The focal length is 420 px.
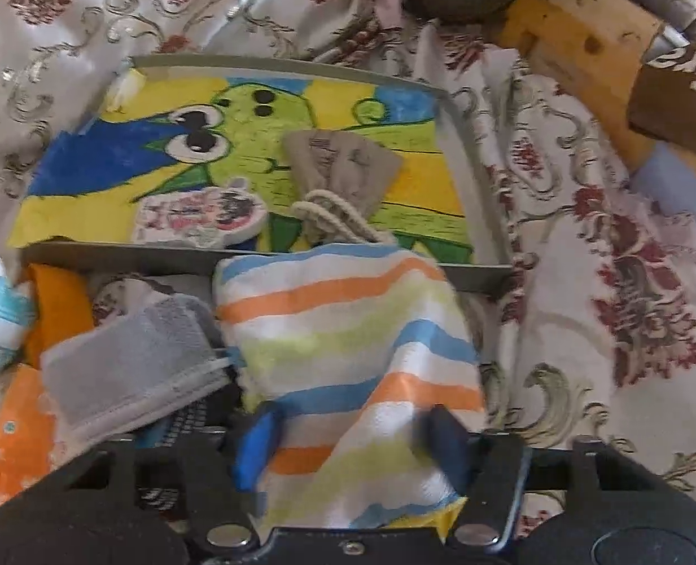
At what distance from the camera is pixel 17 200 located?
0.900 ft

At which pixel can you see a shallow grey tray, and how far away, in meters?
[484,276], 0.268 meters

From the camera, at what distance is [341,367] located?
0.506 ft

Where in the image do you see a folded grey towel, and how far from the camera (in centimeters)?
[134,352], 14.9 centimeters

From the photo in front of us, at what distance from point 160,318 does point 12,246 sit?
0.159 meters

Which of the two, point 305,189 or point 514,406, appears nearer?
point 514,406

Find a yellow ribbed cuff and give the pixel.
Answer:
(440, 519)

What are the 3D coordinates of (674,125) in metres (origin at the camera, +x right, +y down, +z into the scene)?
(0.326, -0.167, 0.310)

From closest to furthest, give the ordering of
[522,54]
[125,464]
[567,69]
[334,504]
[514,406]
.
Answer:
[125,464], [334,504], [514,406], [567,69], [522,54]

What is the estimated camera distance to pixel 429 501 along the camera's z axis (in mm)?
123

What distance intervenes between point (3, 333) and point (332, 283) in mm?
178

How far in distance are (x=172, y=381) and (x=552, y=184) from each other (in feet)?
1.067

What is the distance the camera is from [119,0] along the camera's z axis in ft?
1.157

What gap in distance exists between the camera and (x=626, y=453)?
0.227 meters

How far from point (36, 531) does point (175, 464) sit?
3.7 cm

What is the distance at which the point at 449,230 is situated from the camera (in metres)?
0.328

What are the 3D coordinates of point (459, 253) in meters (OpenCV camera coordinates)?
(0.084, -0.023, 0.313)

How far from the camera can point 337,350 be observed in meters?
0.159

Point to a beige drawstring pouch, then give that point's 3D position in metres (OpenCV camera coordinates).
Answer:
(342, 177), at (-0.004, -0.070, 0.278)

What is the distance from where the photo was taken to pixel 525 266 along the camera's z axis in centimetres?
29.4

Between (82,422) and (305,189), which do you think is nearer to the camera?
(82,422)
